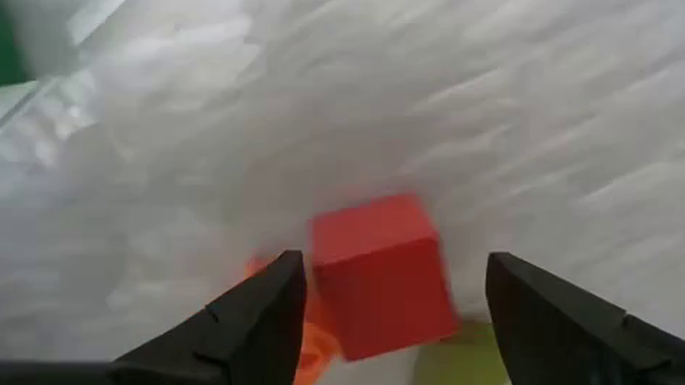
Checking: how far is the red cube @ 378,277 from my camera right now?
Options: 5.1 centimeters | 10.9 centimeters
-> 10.9 centimeters
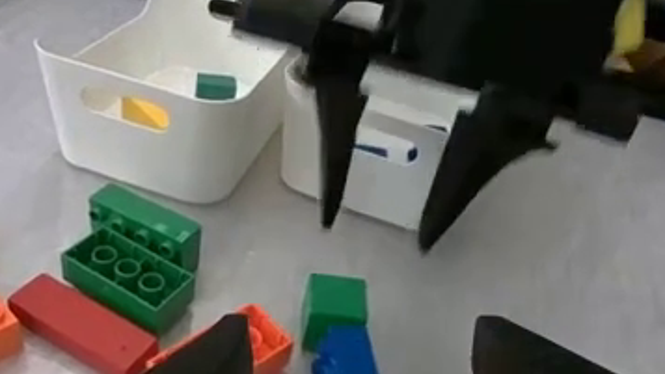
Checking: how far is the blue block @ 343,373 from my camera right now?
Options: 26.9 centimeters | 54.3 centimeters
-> 26.9 centimeters
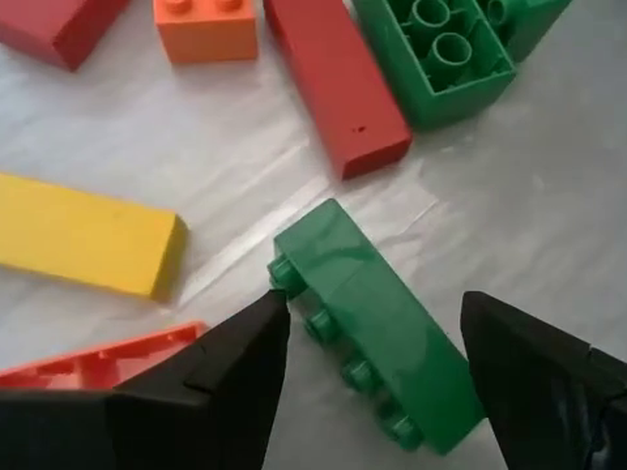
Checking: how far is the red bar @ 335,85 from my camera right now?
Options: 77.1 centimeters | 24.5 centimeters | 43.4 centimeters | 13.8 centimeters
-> 13.8 centimeters
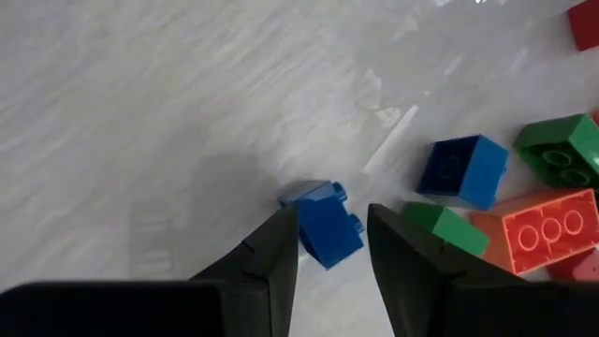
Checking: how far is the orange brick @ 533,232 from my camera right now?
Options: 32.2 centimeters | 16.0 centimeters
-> 16.0 centimeters
